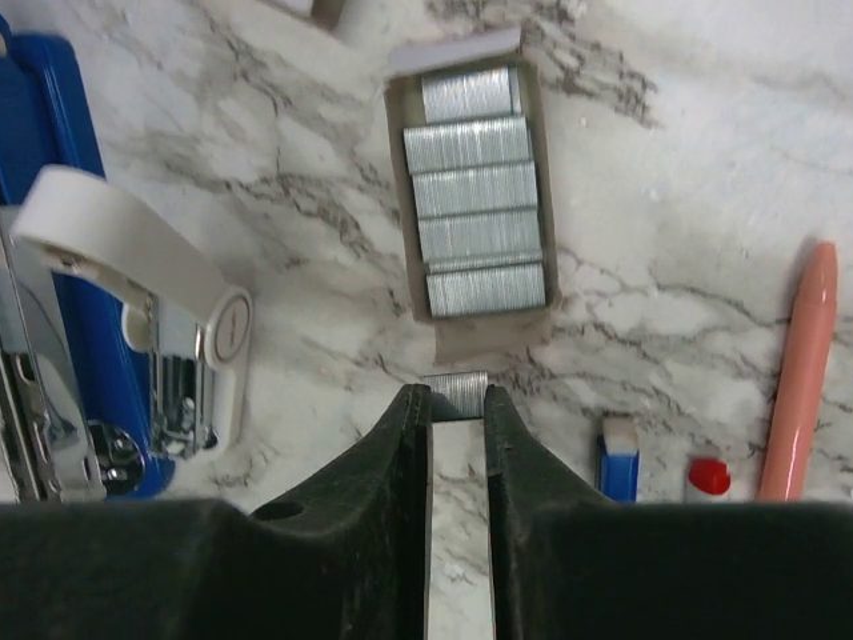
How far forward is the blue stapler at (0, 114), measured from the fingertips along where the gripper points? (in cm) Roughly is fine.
Around 6 centimetres

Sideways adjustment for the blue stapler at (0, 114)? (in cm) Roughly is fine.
Left 12 centimetres

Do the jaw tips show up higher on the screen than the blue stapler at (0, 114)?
No

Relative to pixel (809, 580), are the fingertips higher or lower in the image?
Higher

